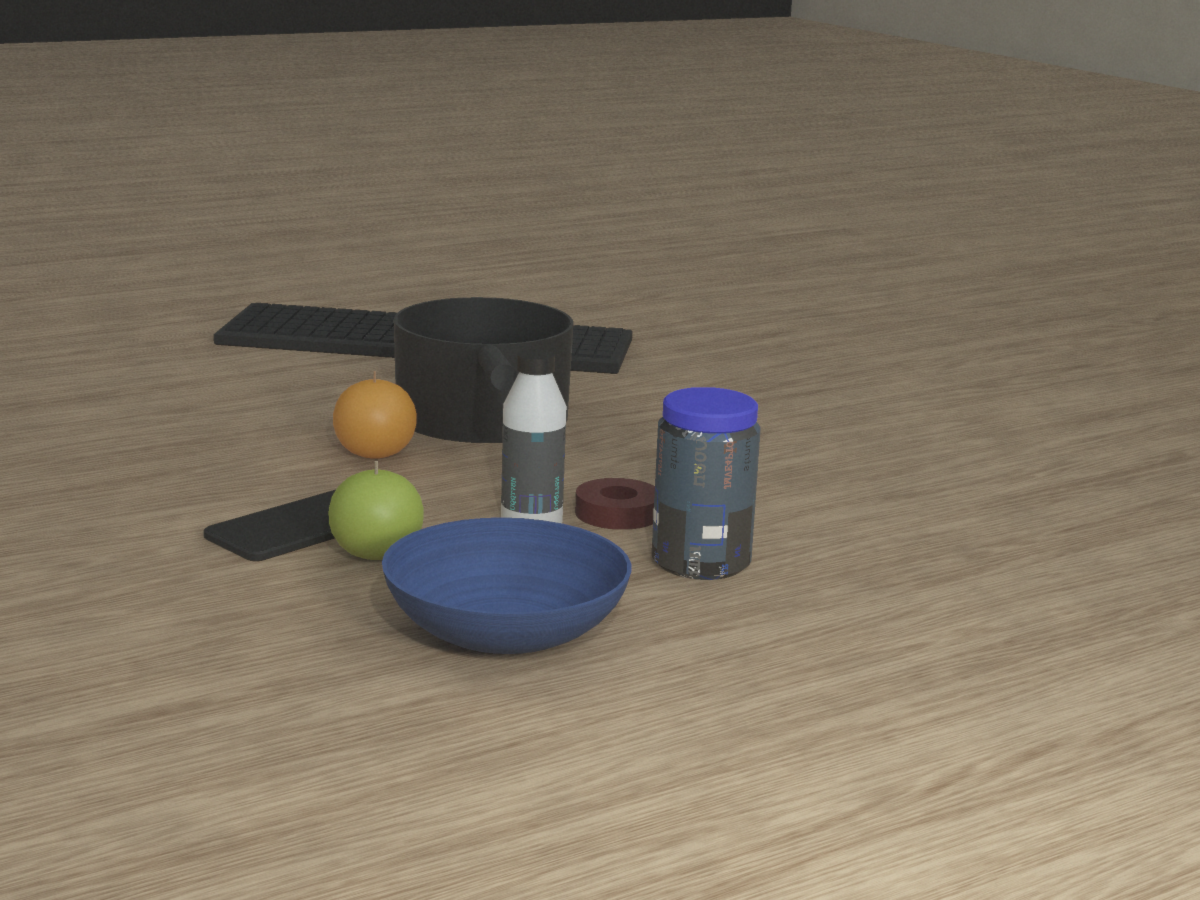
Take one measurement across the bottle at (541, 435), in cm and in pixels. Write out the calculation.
Real size ≈ 4.9 cm
Edge pixels: (503, 434), (564, 436)
Size in the image = √((564 − 503)² + (436 − 434)²) = 61 px
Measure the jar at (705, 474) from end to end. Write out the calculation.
Real size ≈ 14.8 cm
Edge pixels: (699, 579), (711, 388)
Size in the image = √((711 − 699)² + (579 − 388)²) = 191 px
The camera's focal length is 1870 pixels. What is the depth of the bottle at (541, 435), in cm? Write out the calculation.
Depth = focal length × real size / size in the image = 1870 × 4.9 / 61 = 150.2 cm
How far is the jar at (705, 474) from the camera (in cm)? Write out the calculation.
Depth = focal length × real size / size in the image = 1870 × 14.8 / 191 = 144.9 cm
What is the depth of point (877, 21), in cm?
502.0
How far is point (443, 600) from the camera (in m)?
1.366
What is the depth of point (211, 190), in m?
2.754
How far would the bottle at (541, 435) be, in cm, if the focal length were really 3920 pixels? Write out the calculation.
Depth = focal length × real size / size in the image = 3920 × 4.9 / 61 = 314.9 cm
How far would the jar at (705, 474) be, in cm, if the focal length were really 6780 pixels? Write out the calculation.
Depth = focal length × real size / size in the image = 6780 × 14.8 / 191 = 525.4 cm
